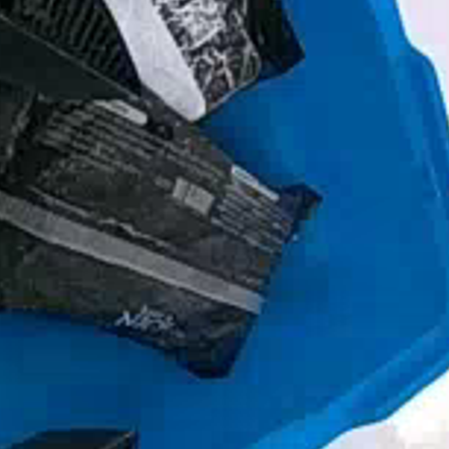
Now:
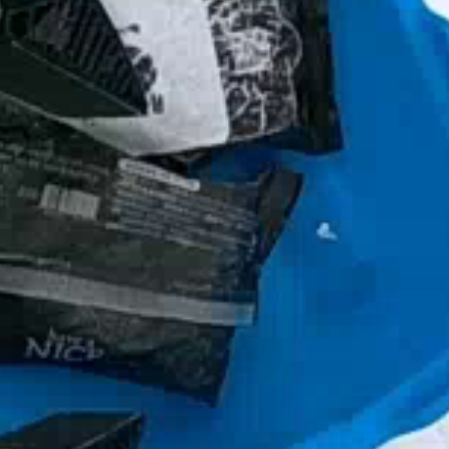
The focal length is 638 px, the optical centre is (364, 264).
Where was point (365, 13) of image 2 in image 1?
[351, 39]
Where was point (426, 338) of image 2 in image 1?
[379, 341]
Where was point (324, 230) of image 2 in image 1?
hidden
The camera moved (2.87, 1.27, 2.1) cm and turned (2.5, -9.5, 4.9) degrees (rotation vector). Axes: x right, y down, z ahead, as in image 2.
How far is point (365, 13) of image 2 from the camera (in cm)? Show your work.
In image 1: (351, 39)
Lens distortion: small
Corrected for the turn = (351, 39) rotated by (-2.5, 9.5, -4.9) degrees = (439, 66)
Disparity in x = 439 - 365 = 74 px
Pixels from centre = 439 - 364 = 75 px
Depth = (focal length * move right - pixels from centre * move ahead) / disparity = (638 * 2.87 - 75 * 2.1) / 74 = (1831.06 - 157.5) / 74 = 1673.56 / 74 = 22.6 cm
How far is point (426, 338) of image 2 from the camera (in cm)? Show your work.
In image 1: (379, 341)
Lens distortion: small
Corrected for the turn = (379, 341) rotated by (-2.5, 9.5, -4.9) degrees = (495, 365)
Disparity in x = 495 - 426 = 69 px
Pixels from centre = 495 - 364 = 131 px
Depth = (focal length * move right - pixels from centre * move ahead) / disparity = (638 * 2.87 - 131 * 2.1) / 69 = (1831.06 - 275.1) / 69 = 1555.96 / 69 = 22.6 cm
